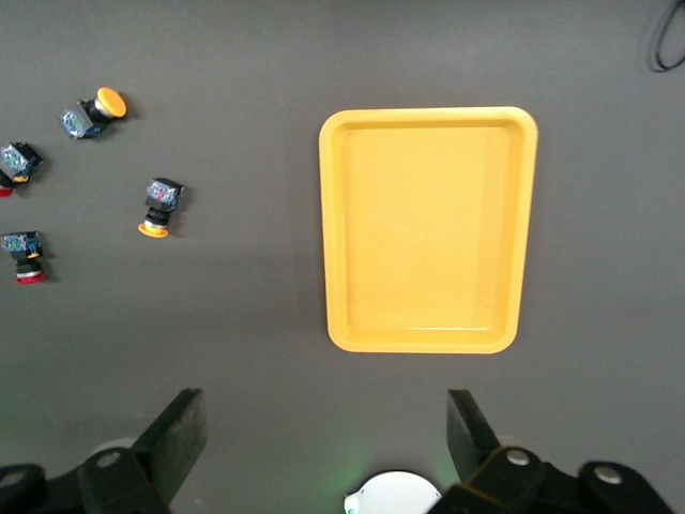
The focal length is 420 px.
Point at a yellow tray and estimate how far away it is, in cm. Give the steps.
Pixel: (426, 187)
Endpoints: (428, 109), (428, 352)
Size in the image = 352 - 109 = 243 px
Actual size ≈ 33.0 cm
Distance from the camera = focal length · actual size / size in the image = 420 · 33.0 / 243 = 57.0 cm
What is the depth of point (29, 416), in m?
0.731
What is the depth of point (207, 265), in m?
0.615
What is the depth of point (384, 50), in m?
0.508
